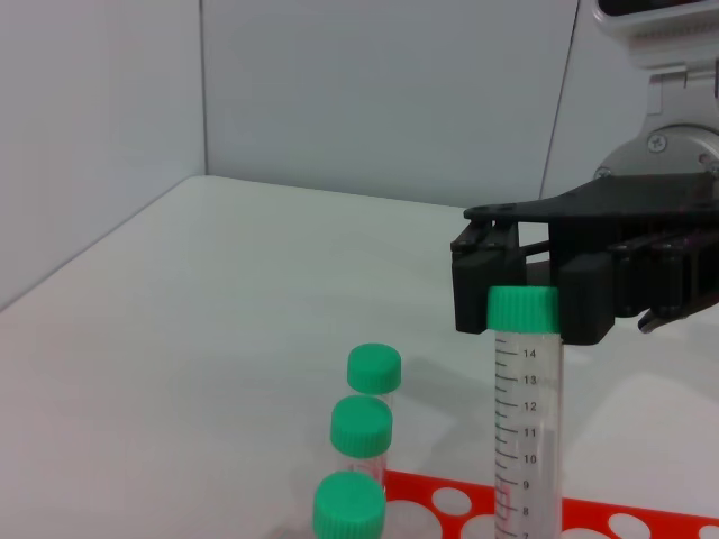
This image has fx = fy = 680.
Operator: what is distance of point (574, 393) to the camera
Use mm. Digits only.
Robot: 456
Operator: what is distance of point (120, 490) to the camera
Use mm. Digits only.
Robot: 347
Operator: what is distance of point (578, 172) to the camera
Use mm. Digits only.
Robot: 737
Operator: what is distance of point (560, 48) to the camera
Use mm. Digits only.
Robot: 685
